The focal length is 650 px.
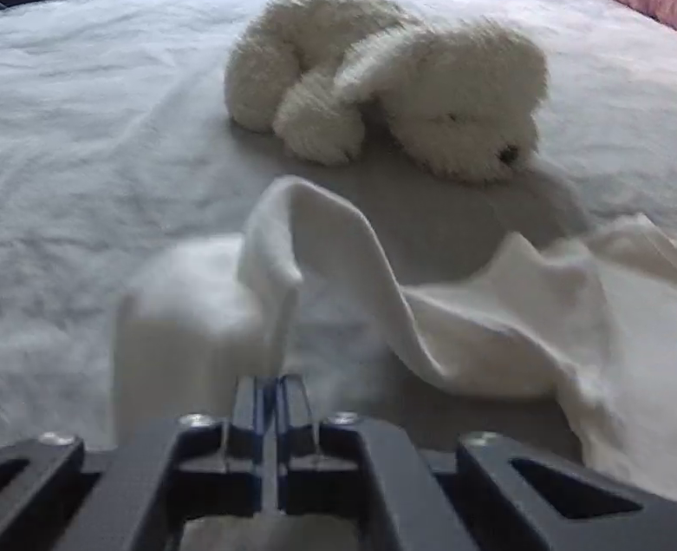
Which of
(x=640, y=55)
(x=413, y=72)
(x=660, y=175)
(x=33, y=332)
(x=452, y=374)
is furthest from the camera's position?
(x=640, y=55)

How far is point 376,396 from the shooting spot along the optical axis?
0.273 meters

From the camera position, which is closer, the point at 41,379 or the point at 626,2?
the point at 41,379

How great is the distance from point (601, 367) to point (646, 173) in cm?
27.3

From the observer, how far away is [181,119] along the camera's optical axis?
0.540 m

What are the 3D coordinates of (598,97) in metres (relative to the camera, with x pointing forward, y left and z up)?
(0.654, -0.290, 0.189)

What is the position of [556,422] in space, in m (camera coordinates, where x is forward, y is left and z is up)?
(0.264, -0.094, -0.063)

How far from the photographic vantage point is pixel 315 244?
0.696 feet

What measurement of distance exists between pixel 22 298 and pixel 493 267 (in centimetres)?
25.5

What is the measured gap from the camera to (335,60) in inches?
19.54

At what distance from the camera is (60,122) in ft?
1.777

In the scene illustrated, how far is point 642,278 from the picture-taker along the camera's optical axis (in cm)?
35.6

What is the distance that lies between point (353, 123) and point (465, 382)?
0.252 metres

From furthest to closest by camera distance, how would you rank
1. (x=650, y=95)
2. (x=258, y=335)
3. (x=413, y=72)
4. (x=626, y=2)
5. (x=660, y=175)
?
1. (x=626, y=2)
2. (x=650, y=95)
3. (x=660, y=175)
4. (x=413, y=72)
5. (x=258, y=335)

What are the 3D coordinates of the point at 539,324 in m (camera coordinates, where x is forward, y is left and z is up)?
(0.315, -0.101, -0.025)

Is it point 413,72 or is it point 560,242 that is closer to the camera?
point 560,242

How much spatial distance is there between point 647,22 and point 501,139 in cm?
82.9

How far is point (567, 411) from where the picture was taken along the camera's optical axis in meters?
0.259

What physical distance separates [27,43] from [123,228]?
2.000 ft

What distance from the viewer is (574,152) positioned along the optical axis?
52.3cm

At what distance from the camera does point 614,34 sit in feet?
3.164

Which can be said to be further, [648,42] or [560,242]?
[648,42]

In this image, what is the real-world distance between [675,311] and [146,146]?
0.396m
